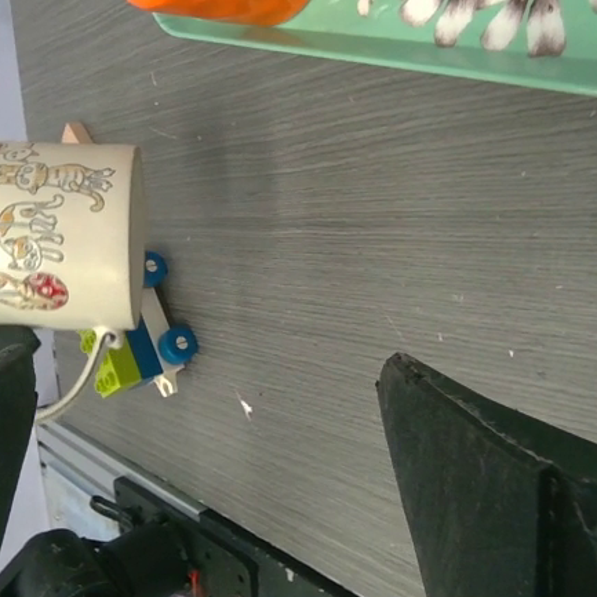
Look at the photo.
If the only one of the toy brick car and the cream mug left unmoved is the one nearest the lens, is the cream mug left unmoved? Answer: Yes
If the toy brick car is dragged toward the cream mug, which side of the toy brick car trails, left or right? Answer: Right
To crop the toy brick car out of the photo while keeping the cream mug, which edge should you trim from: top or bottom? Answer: Bottom
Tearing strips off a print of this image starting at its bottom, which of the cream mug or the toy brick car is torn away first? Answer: The toy brick car
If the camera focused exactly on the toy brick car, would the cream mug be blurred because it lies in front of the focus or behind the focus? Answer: In front of the focus
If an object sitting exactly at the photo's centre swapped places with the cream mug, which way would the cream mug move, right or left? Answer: Right
